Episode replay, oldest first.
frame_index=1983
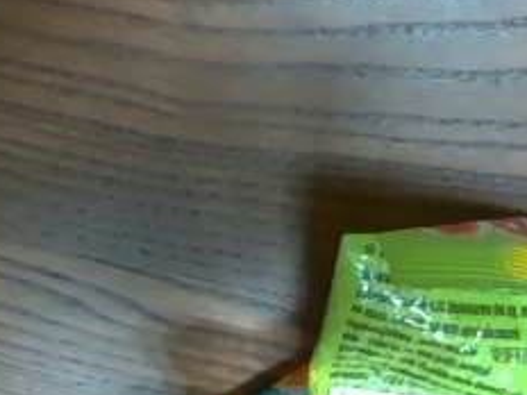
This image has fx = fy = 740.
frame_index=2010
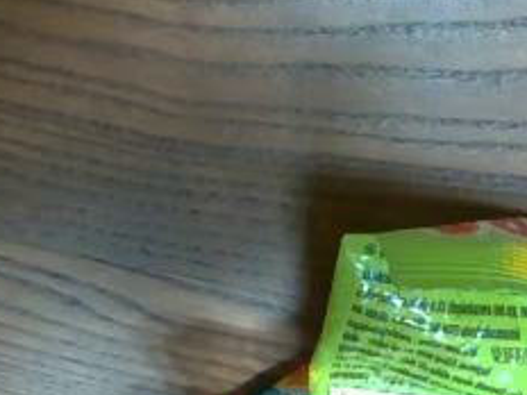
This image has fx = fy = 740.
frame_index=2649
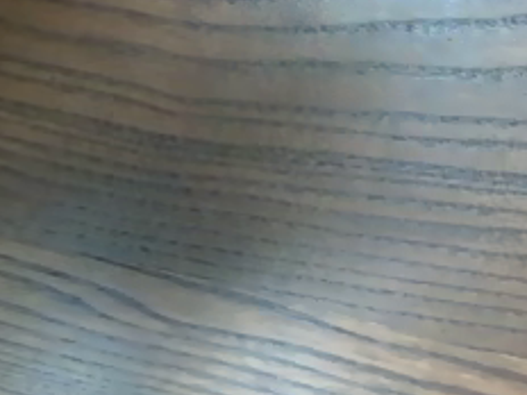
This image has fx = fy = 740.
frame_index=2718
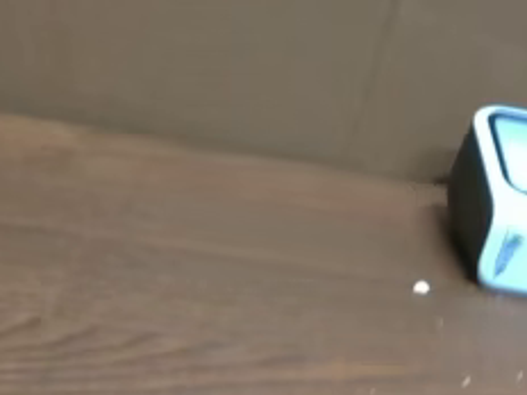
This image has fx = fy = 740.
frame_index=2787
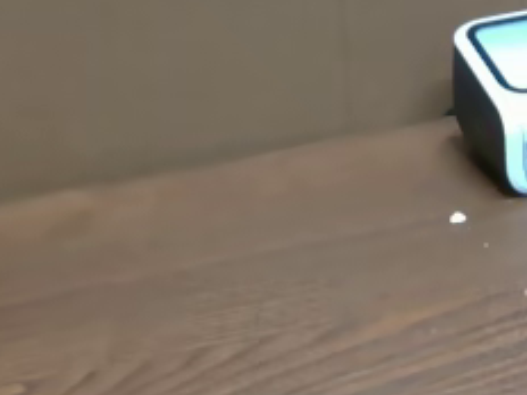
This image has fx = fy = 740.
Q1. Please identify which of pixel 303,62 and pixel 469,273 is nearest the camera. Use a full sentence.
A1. Of pixel 469,273 and pixel 303,62, the one nearer the lens is pixel 469,273.

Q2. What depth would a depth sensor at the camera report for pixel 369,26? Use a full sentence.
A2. Pixel 369,26 appears at a camera distance of 24 inches.

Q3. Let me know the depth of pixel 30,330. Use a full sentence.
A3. The range from the camera to pixel 30,330 is 17 inches.

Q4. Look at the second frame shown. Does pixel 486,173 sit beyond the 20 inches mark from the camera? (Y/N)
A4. N.

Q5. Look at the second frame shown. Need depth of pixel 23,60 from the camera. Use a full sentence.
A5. The depth at pixel 23,60 is 8 inches.

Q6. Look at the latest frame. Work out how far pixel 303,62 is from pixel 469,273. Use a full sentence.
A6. Measured point to point, pixel 303,62 and pixel 469,273 are 10 inches apart.

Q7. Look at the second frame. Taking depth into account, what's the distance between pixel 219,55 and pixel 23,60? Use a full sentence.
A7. Between pixel 219,55 and pixel 23,60, the distance is 2 inches.

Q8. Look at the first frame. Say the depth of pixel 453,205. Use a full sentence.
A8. From the lens, pixel 453,205 is about 8 inches away.

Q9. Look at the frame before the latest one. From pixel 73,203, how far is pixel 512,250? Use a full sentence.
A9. The distance separating pixel 73,203 and pixel 512,250 is roughly 12 inches.

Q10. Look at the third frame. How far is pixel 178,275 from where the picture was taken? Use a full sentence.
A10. The distance from the camera to pixel 178,275 is 8 inches.

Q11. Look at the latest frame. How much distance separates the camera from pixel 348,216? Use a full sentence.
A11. Measured from the camera, pixel 348,216 is 20 inches away.

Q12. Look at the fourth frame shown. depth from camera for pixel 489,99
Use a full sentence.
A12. The picture puts pixel 489,99 at a depth of 25 inches.

